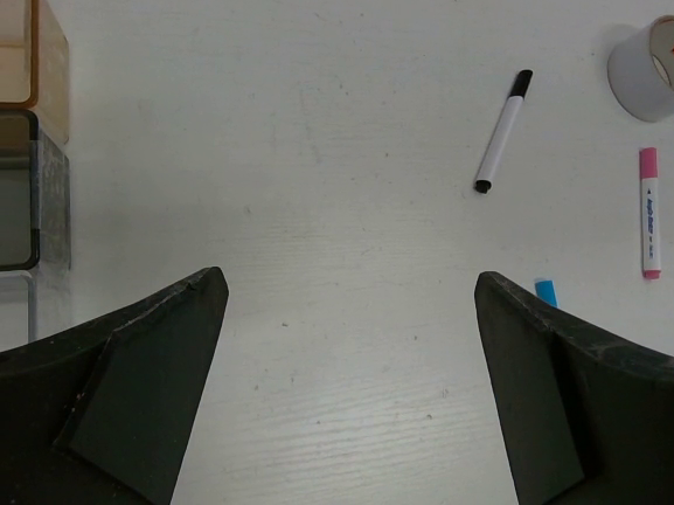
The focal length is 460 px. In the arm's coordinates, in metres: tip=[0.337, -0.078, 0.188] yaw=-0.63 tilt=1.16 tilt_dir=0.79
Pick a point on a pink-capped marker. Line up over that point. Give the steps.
Pink-capped marker: at (647, 157)
Going straight down, the gripper lands at: (277, 312)
Offset right in the image ≈ 0.330 m
Offset up in the image ≈ 0.148 m
Image right, in the arm's axes = (cos(yaw), sin(yaw)) = (cos(-0.63), sin(-0.63)) = (0.808, -0.589)
Image up, in the arm's axes = (-sin(yaw), cos(yaw)) = (0.589, 0.808)
Move = offset right · image right + offset up · image up = 0.330 · (0.808, -0.589) + 0.148 · (0.589, 0.808) = (0.354, -0.075) m
Goal = tip + move = (0.337, -0.078) + (0.354, -0.075) = (0.691, -0.153) m
Distance to move = √(0.354² + (-0.075)²) = 0.362 m
Lined up before the move (within 0.02 m)? 0.362 ≥ 0.02, so no
